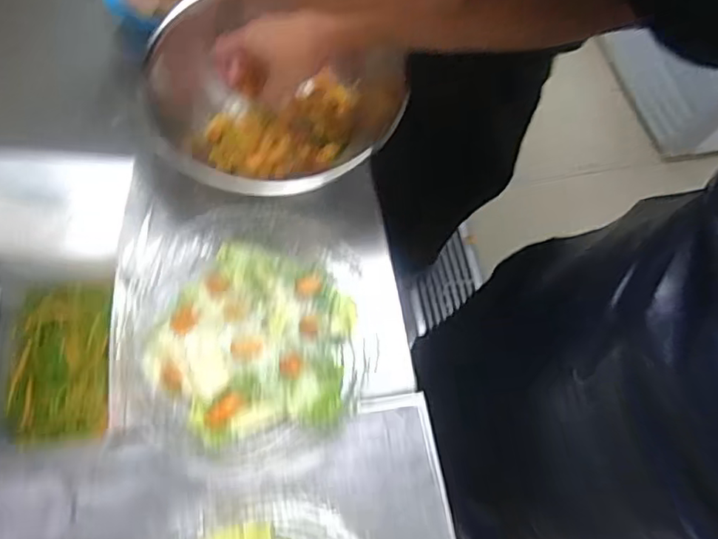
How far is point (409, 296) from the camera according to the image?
5.206 feet

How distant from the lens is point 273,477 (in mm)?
534

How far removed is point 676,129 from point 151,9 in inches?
58.88

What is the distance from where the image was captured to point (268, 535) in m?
0.483

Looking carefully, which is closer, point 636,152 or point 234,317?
point 234,317

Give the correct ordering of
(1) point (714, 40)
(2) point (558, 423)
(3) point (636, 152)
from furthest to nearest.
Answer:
(3) point (636, 152) > (2) point (558, 423) > (1) point (714, 40)

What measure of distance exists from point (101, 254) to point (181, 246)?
0.248 feet

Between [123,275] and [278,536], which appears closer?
[278,536]

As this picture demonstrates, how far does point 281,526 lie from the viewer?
493mm

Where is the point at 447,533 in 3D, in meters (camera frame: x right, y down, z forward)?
(0.076, 0.230, 0.536)

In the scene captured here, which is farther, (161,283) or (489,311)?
(489,311)

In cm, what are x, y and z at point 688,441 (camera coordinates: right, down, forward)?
(17.2, 9.0, 33.1)

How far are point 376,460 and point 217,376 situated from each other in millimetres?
166

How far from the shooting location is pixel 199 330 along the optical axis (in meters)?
0.533

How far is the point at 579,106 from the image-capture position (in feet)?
5.217

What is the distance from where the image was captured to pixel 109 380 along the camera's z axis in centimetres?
51.7

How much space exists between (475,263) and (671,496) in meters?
1.245

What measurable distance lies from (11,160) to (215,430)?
32.7 cm

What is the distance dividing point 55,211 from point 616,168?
1.578 metres

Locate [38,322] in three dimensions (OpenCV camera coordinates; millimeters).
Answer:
(-304, 50, 531)

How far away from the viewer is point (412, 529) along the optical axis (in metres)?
0.533

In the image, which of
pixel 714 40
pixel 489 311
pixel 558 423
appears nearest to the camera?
pixel 714 40

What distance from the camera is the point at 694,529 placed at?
0.332 metres
